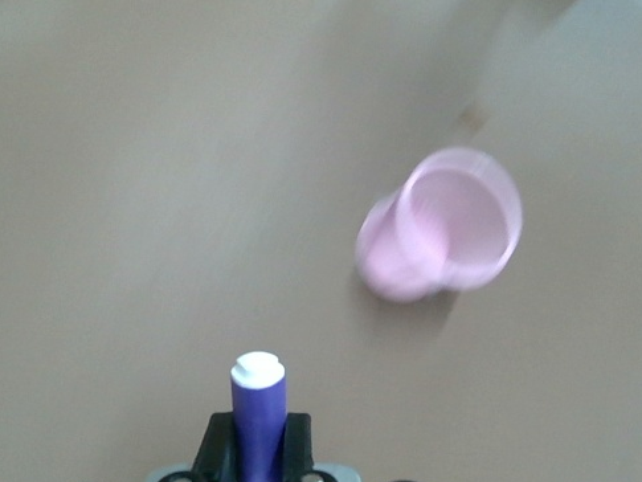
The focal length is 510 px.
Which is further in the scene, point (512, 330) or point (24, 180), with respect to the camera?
point (512, 330)

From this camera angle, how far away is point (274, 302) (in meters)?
0.409

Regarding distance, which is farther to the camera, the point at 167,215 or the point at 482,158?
the point at 482,158

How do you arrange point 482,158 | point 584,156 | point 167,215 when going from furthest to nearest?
point 584,156 > point 482,158 > point 167,215

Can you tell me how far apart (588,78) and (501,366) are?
1.052 feet

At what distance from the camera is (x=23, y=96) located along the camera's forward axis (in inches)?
15.33

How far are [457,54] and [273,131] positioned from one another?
20.8 cm

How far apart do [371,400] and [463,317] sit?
111 millimetres

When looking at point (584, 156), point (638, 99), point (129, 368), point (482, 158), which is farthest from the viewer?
point (638, 99)

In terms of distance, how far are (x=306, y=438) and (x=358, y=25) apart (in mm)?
433

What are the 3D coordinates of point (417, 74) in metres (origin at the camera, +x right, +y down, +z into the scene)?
(0.091, -0.158, 0.494)

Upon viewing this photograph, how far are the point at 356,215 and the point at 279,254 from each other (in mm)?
77

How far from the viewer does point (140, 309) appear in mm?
380

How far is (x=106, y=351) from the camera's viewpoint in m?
0.366

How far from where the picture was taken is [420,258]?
1.168 ft

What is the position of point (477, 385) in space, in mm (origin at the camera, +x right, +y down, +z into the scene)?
(132, 123, 440)

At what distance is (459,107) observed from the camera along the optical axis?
1.639 feet

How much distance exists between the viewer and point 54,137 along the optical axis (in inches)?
15.33

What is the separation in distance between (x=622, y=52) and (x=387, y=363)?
1.431 feet

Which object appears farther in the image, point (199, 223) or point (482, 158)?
point (482, 158)

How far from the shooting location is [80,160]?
39.1 cm

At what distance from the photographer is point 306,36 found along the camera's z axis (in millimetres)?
470

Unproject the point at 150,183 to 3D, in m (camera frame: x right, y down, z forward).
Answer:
(-0.136, -0.046, 0.402)
